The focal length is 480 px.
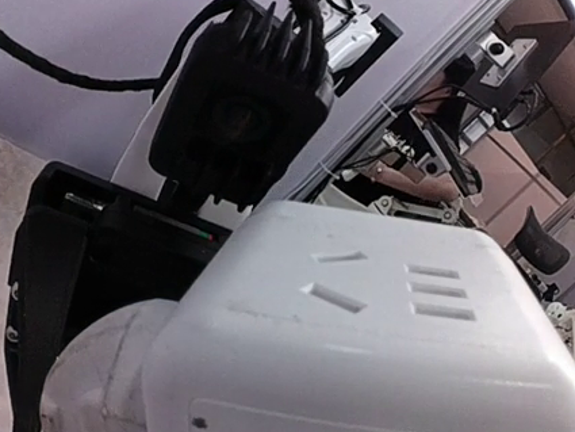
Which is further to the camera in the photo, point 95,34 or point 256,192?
point 95,34

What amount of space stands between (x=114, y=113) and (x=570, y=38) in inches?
28.50

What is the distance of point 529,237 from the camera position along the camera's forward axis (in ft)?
5.54

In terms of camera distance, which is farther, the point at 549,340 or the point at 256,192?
the point at 256,192

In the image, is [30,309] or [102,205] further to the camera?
[102,205]

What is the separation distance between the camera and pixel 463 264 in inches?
3.15

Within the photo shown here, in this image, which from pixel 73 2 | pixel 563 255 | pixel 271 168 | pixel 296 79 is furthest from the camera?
pixel 563 255

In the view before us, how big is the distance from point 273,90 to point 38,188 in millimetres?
93

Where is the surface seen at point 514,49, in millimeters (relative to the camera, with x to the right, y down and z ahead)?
(402, -305, 758)

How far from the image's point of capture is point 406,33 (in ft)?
2.40

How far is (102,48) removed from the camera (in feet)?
2.08

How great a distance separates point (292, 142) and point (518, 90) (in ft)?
2.23

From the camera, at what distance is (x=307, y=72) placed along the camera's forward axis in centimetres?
10.6

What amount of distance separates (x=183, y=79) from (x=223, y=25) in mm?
16

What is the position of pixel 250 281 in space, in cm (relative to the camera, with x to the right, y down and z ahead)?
(-0.5, 0.9, 6.5)

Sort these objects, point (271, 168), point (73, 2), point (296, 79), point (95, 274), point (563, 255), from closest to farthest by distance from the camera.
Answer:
1. point (296, 79)
2. point (271, 168)
3. point (95, 274)
4. point (73, 2)
5. point (563, 255)

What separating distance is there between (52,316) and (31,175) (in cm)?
57.3

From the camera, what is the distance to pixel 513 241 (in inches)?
69.29

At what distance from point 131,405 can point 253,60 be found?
0.07 metres

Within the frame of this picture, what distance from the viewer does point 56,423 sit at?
0.07 m

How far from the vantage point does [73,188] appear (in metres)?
0.15

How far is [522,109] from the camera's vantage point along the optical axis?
0.63m

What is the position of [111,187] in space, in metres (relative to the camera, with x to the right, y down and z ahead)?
(-0.061, -0.010, 0.158)
